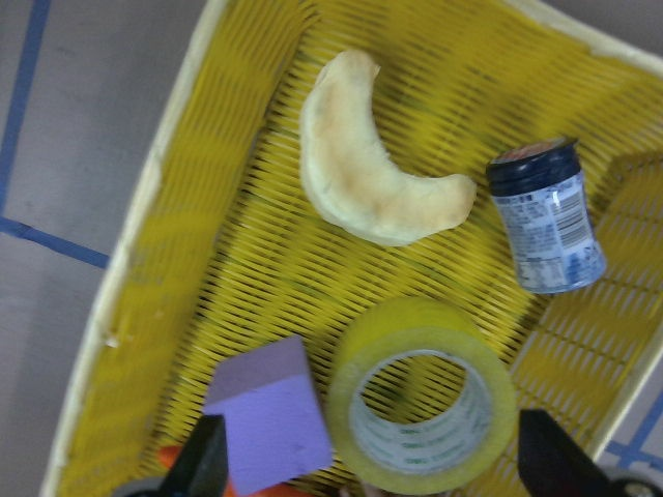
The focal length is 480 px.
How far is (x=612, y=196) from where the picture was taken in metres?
0.299

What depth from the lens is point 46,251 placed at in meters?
0.318

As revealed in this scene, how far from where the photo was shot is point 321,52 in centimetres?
28.0

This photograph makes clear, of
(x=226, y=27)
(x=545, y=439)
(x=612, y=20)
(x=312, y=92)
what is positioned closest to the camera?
(x=545, y=439)

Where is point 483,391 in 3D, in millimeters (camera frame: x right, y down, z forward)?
(88, 83, 283)

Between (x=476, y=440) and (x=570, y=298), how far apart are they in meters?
0.106

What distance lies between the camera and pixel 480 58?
10.68 inches

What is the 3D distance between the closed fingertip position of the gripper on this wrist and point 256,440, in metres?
0.129

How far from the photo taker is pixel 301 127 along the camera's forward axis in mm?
257

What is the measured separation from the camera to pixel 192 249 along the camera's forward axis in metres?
0.287

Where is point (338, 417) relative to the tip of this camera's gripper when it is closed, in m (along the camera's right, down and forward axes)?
(-0.009, 0.041, 0.122)

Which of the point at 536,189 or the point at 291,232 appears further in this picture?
the point at 291,232

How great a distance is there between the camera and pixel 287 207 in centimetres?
30.1

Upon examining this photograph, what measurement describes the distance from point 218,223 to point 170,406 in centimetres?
13.2

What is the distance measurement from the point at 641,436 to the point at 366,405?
0.657 feet

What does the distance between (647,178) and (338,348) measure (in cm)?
21.2

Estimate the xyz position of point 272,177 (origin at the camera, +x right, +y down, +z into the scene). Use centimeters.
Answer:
(-3.7, -4.5, 29.7)

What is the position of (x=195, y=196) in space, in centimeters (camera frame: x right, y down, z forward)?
(-7.7, -3.0, 26.9)

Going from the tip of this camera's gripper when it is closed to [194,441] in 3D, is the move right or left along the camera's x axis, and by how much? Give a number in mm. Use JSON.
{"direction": "left", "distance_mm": 49}

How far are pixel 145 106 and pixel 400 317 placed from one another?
0.202m

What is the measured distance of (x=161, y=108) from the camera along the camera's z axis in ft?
0.972

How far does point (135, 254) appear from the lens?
24.9cm

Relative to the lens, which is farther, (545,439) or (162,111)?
(162,111)

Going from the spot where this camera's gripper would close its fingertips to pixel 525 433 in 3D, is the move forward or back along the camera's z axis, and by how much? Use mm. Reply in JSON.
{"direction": "back", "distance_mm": 20}

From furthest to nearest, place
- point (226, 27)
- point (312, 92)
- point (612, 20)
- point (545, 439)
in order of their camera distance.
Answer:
point (612, 20) > point (312, 92) > point (226, 27) > point (545, 439)

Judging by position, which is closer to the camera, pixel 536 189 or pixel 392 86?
pixel 536 189

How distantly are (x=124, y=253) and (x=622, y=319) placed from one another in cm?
26.6
